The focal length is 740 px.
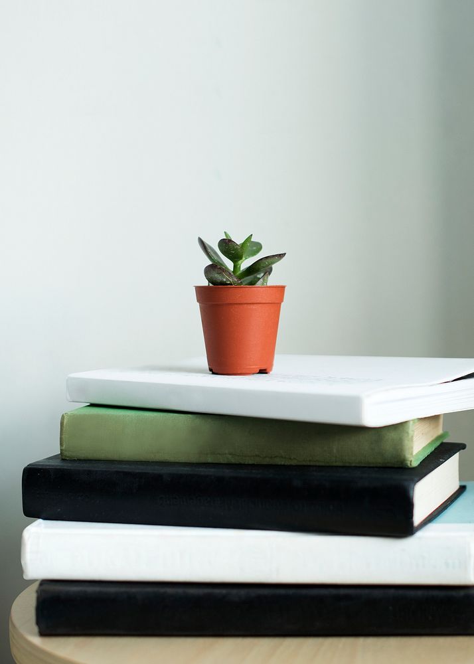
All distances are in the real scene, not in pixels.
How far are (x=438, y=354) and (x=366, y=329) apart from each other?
0.11m

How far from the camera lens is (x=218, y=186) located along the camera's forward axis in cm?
107

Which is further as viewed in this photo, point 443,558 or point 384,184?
point 384,184

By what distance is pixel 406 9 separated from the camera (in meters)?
1.03

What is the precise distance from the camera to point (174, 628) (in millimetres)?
578

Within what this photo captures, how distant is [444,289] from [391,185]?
6.5 inches

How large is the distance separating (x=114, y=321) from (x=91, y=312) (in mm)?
35

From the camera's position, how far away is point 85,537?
60cm

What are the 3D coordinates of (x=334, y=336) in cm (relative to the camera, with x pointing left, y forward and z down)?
(-14, 107, 1)

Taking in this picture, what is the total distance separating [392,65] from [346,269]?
0.29 meters

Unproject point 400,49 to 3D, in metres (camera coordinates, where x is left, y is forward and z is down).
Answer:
(-0.23, 1.04, -0.39)

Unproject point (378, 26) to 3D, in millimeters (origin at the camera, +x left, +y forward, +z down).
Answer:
(-199, 1043, -428)

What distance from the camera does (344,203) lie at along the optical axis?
3.49 ft

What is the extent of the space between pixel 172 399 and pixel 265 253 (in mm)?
491

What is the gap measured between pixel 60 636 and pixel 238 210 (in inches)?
25.8

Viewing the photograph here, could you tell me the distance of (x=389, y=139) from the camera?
1046 mm

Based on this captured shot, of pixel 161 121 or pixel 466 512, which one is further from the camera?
pixel 161 121

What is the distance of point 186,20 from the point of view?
3.44ft

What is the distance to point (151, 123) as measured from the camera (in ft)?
3.42

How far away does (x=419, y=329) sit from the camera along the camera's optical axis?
40.9 inches

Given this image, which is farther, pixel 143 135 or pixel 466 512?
pixel 143 135
